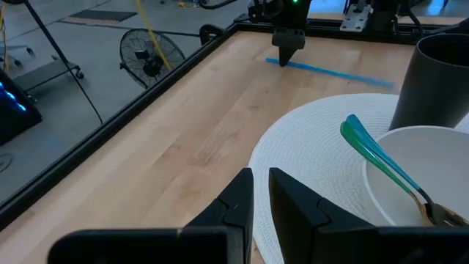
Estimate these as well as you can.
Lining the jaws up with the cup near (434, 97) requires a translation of 0.194 m right and 0.008 m up.
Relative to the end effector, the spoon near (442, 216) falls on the right.
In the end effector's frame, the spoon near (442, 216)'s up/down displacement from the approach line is 0.093 m down.
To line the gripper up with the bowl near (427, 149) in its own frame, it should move 0.189 m right and 0.043 m down.
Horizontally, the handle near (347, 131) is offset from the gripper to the right.
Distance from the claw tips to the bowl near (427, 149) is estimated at 0.234 m.
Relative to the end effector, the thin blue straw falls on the right.
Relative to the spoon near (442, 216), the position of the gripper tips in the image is higher.
